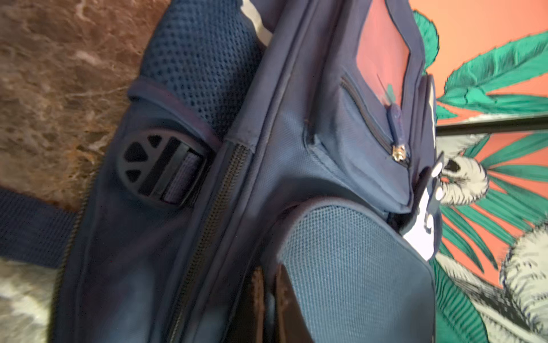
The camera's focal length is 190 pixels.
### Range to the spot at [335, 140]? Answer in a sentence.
From the look of it, the spot at [335, 140] is 4.2 inches from the camera.

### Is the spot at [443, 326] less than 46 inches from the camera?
yes

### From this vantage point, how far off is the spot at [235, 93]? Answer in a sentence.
The depth of the spot at [235, 93] is 3.9 inches.

